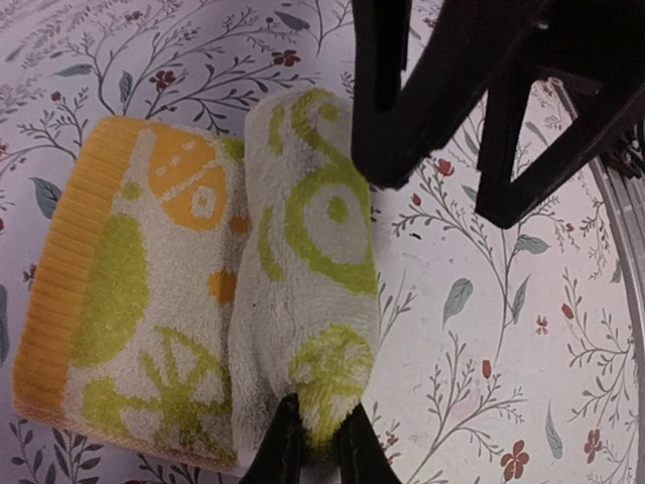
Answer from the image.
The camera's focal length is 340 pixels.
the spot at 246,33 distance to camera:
0.198 m
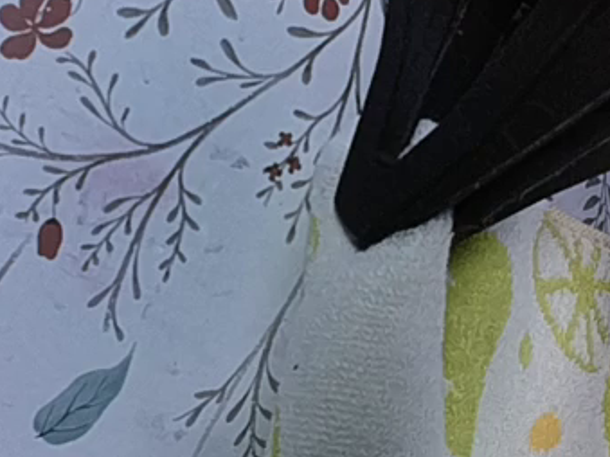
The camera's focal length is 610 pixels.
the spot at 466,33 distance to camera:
0.123 m
